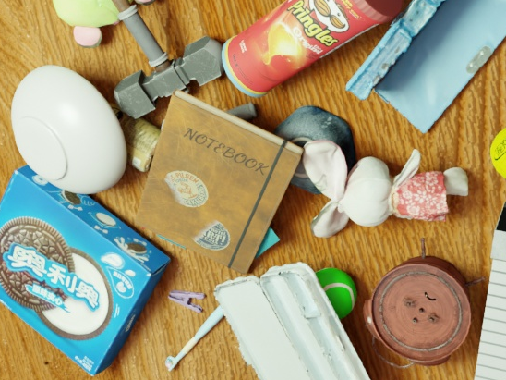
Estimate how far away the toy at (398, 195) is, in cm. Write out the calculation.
Edges: (320, 192), (464, 170)
Physical size across the view ≈ 17.1 cm
Size in pixels = √((464 - 320)² + (192 - 170)²) = 146 px
Focal length ≈ 850 px
Distance = focal length × physical size / size in pixels = 850 × 17.1 / 146 = 99.6 cm
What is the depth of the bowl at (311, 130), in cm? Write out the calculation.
Edges: (294, 111), (320, 193)
Physical size across the view ≈ 10.5 cm
Size in pixels = √((320 - 294)² + (193 - 111)²) = 86 px
Distance = focal length × physical size / size in pixels = 850 × 10.5 / 86 = 103.8 cm
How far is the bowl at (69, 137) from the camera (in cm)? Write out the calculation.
Edges: (69, 69), (69, 192)
Physical size across the view ≈ 15.4 cm
Size in pixels = 192 - 69 = 123 px
Distance = focal length × physical size / size in pixels = 850 × 15.4 / 123 = 106.4 cm
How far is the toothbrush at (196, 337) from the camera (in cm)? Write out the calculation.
Edges: (222, 310), (166, 367)
Physical size across the view ≈ 10.8 cm
Size in pixels = √((222 - 166)² + (367 - 310)²) = 80 px
Distance = focal length × physical size / size in pixels = 850 × 10.8 / 80 = 114.8 cm
